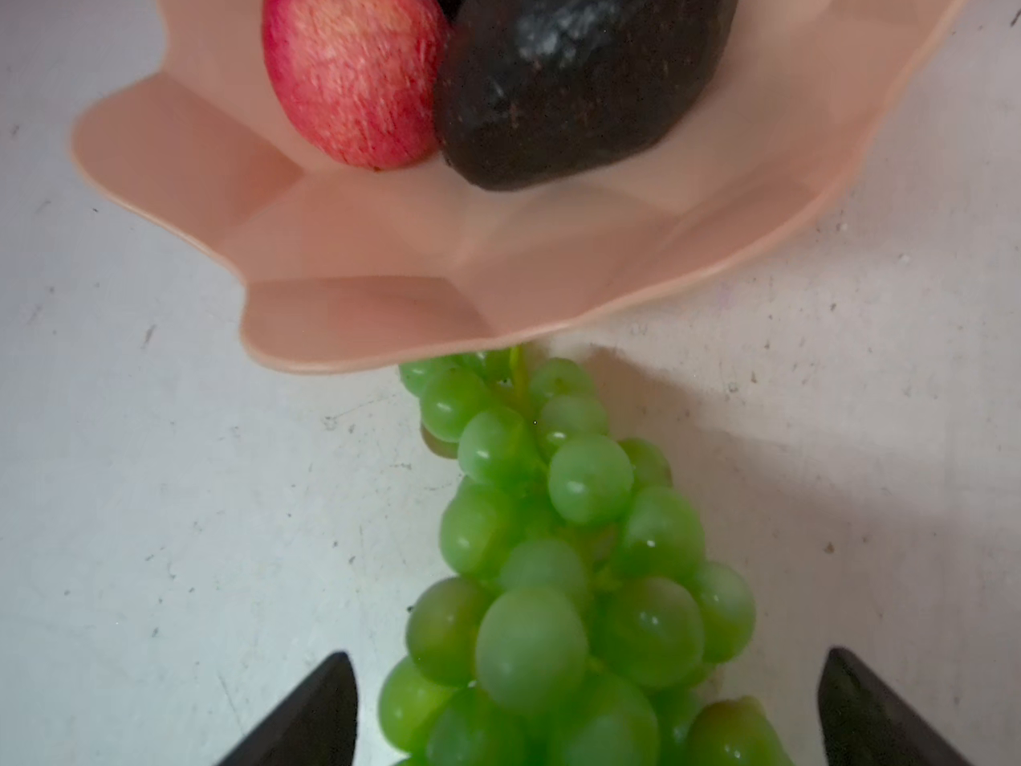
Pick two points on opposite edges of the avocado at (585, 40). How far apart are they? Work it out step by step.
Physical size ≈ 7.4 cm
Endpoints: (450, 40), (726, 40)
Size in the image = 726 - 450 = 276 px
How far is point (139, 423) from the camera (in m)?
0.203
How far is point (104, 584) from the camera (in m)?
0.187
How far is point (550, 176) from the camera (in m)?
0.167
